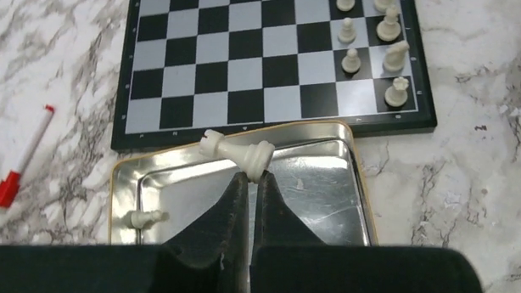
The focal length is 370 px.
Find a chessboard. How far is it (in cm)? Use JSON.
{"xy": [249, 37], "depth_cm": 34.6}
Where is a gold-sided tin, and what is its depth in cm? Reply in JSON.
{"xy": [114, 181], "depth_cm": 28.8}
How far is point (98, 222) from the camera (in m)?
0.326
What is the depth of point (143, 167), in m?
0.309
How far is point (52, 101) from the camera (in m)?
0.377
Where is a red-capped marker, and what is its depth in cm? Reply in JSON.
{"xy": [20, 160], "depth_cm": 35.4}
